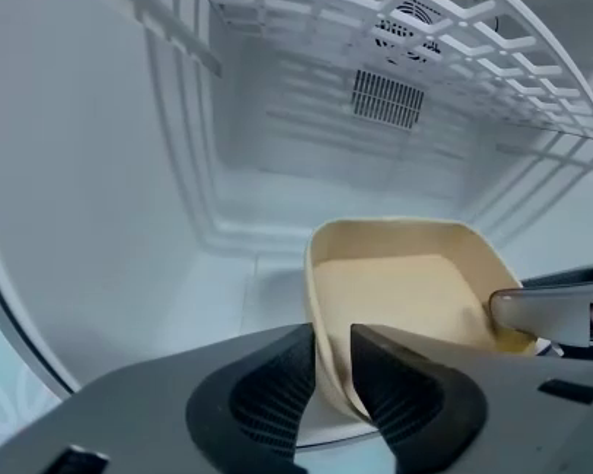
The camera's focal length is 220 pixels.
> Could you estimate how far the point at (x=487, y=69) is from the camera?
around 92 millimeters
> How far do you reckon the point at (x=488, y=290) is from the point at (x=487, y=69)?
around 173 millimeters
> Give me the range from the camera to the point at (x=133, y=183).
around 88 millimeters
